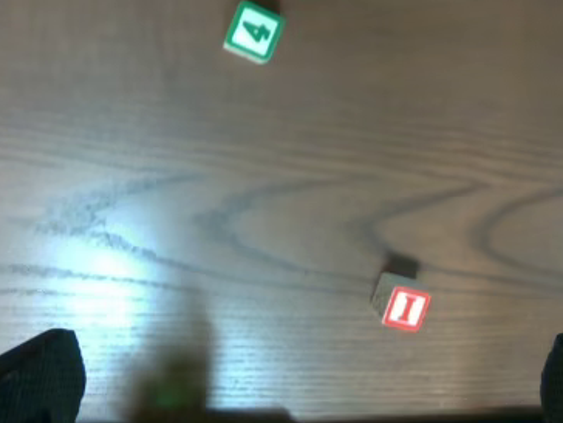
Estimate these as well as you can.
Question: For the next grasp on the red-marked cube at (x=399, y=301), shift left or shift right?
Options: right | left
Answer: right

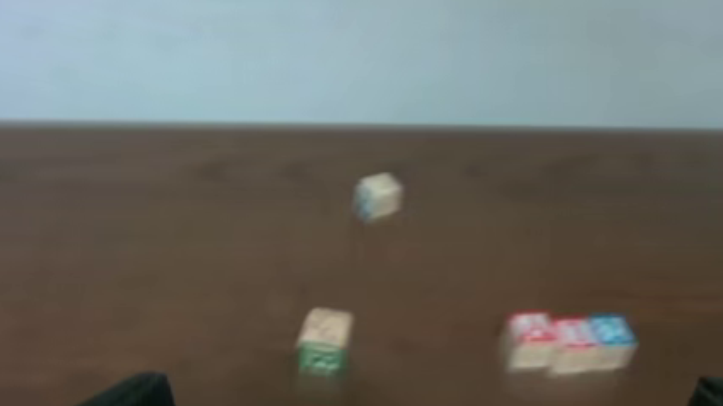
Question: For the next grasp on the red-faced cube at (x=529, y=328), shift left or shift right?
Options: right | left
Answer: right

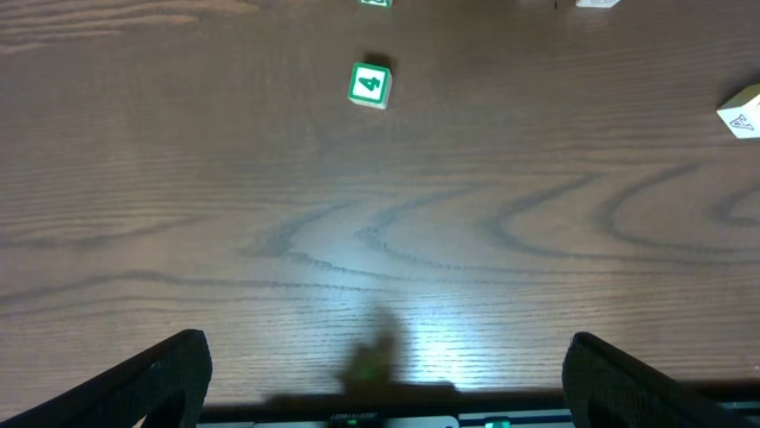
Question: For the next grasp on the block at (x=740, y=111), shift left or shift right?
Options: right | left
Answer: right

